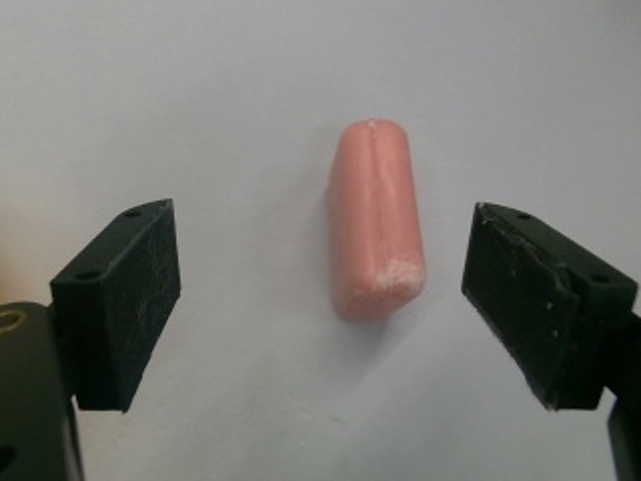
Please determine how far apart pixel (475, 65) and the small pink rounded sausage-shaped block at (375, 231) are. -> 16.5 centimeters.
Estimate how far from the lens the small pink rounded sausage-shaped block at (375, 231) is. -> 16.7 centimeters.
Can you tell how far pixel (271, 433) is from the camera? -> 18.6 centimeters.
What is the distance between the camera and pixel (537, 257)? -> 8.5 centimeters.
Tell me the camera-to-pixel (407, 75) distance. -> 26.5 centimeters.
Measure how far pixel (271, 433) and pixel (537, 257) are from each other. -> 14.3 centimeters.
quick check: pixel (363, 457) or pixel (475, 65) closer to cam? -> Pixel (363, 457).
